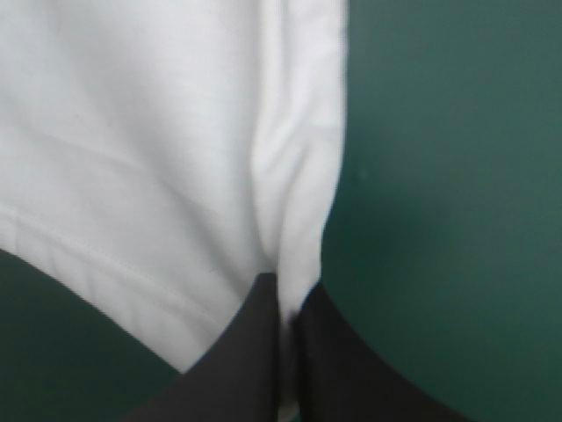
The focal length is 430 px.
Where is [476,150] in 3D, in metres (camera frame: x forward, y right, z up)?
(0.176, 0.079, 0.016)

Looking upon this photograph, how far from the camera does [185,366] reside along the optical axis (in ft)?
0.597

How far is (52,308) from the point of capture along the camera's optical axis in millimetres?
204

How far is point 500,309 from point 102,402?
0.183 m

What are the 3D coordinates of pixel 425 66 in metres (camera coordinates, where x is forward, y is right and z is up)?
(0.176, 0.058, 0.050)

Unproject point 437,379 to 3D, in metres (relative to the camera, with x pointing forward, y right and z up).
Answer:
(0.185, 0.066, -0.080)

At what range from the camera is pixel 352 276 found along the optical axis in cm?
18.6

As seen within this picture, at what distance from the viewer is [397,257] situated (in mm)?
183

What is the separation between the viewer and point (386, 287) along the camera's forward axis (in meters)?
0.184

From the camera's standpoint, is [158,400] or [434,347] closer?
[158,400]

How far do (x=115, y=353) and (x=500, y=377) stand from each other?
0.169 meters

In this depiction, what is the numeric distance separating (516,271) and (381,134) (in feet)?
0.255

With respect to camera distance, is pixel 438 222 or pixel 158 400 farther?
pixel 438 222

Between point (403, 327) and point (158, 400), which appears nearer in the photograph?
point (158, 400)

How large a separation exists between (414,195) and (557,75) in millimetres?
71

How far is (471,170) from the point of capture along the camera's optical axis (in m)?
0.176

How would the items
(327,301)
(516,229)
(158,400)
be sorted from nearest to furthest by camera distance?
(158,400) < (327,301) < (516,229)

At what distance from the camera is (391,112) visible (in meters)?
0.179

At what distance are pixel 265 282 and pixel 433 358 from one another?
0.363 ft

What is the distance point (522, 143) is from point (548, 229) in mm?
36

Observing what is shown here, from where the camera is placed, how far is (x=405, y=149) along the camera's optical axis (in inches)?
7.05

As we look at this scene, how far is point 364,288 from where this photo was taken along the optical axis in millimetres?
186

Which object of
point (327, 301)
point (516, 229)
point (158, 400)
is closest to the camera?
point (158, 400)
